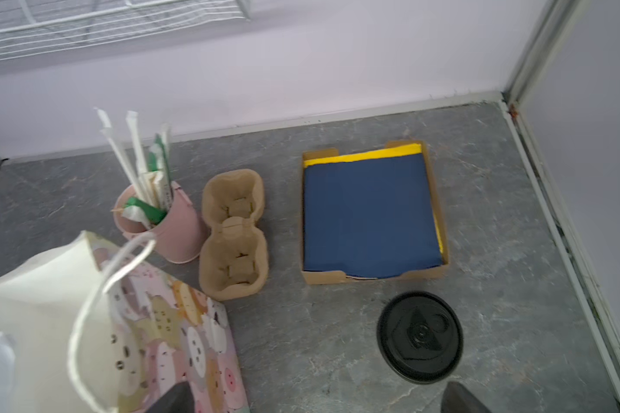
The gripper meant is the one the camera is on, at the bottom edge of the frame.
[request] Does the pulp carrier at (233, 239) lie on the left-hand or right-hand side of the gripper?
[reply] left
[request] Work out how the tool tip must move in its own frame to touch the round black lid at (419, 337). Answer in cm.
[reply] right: 10.9, then down: 13.7, then forward: 16.0
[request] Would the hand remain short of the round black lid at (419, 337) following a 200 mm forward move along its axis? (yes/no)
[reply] no
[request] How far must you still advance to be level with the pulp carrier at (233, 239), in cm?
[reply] 34.9
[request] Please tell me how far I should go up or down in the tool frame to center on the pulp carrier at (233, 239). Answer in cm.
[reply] down: 13.1
